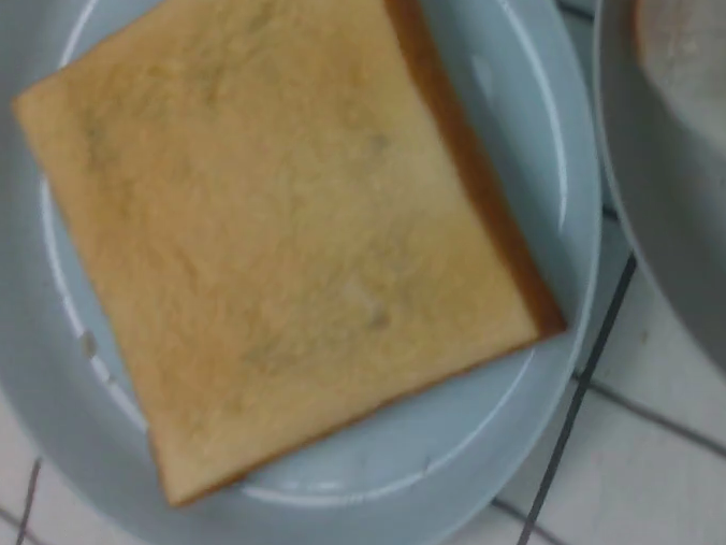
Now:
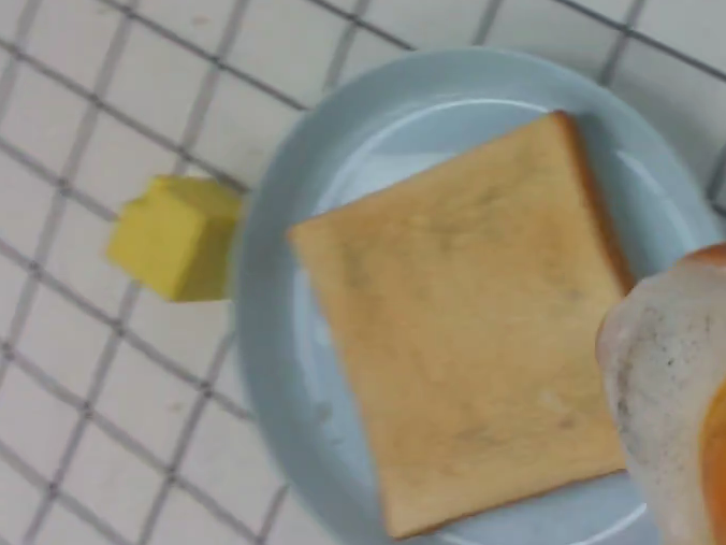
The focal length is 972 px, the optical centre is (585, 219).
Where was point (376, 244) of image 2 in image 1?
[116, 107]
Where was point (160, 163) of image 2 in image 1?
out of view
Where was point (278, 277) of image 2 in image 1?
[15, 170]
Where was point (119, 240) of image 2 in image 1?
out of view
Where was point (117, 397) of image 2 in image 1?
out of view
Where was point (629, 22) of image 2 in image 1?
out of view
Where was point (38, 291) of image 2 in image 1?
out of view
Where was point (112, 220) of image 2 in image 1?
out of view
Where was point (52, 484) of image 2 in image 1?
out of view
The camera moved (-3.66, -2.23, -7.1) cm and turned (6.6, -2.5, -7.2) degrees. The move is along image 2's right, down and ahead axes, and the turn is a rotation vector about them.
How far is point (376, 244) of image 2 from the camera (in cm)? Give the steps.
Same point in image 1: (116, 107)
Lens distortion: small
Corrected for the turn = (116, 107) rotated by (-6.6, 2.5, 7.2) degrees = (182, 167)
Disparity in x = 182 - 376 = -194 px
Pixels from centre = 182 - 585 = -403 px
Depth = (focal length * move right - pixels from centre * move ahead) / disparity = (972 * (-3.66) - (-403) * (-7.1)) / (-194) = (-3557.52 - 2861.3) / (-194) = -6418.82 / (-194) = 33.1 cm
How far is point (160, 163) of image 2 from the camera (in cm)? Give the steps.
Same point in image 1: out of view, so can't triangulate
Depth by eye ≈ 39.1 cm
